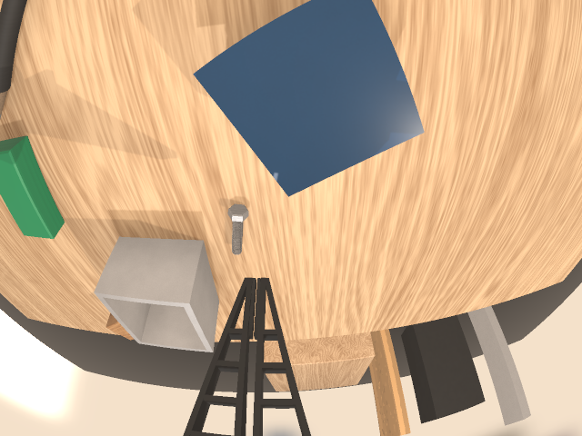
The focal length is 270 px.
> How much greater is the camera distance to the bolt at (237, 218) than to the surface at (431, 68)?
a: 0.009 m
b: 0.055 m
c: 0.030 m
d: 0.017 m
b
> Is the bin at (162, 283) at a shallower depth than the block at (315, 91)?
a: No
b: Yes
a
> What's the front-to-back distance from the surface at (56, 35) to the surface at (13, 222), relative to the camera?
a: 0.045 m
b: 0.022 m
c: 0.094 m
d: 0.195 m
c
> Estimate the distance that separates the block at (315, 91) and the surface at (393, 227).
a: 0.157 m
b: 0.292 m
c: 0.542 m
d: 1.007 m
a
